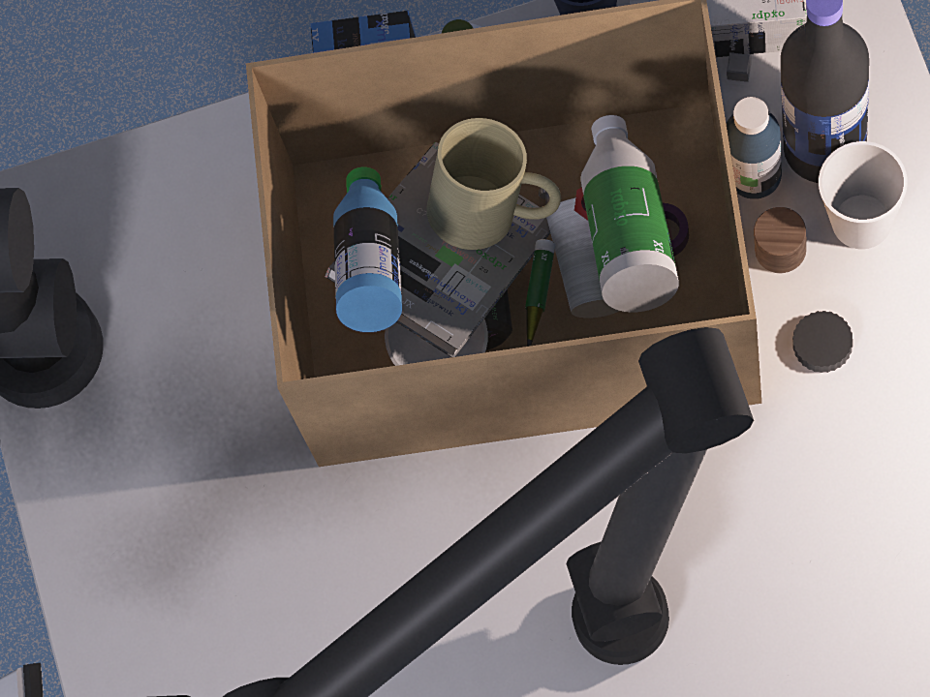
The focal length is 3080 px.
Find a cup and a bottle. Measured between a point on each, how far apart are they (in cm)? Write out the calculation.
Cup: pixel (862, 192), depth: about 278.1 cm
Bottle: pixel (627, 222), depth: about 256.6 cm
Difference in the image plane: about 22.7 cm
Depth difference = 278.1 - 256.6 = 21.5 cm
Straight-line distance = sqrt(difference in the image plane^2 + depth difference^2) = sqrt(22.7^2 + 21.5^2) = 31.3 cm
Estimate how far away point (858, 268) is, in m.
2.767
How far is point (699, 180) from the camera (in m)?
2.809
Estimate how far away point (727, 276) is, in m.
2.775
